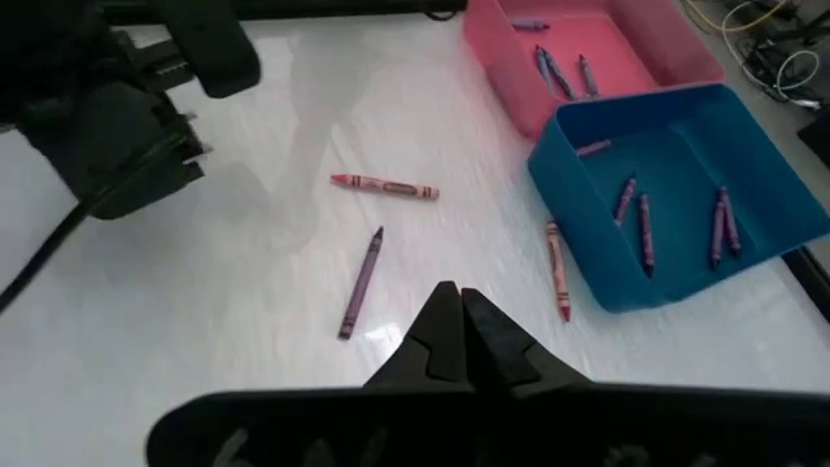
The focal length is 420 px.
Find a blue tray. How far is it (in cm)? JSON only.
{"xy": [690, 142], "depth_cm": 48.9}
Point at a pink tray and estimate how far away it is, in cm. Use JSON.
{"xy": [646, 53], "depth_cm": 53.2}
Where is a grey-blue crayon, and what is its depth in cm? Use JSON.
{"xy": [528, 25], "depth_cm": 49.3}
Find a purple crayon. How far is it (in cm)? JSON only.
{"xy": [643, 196], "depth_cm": 42.6}
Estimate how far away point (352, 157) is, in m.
0.37
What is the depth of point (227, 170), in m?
0.33
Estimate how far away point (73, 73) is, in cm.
17.2
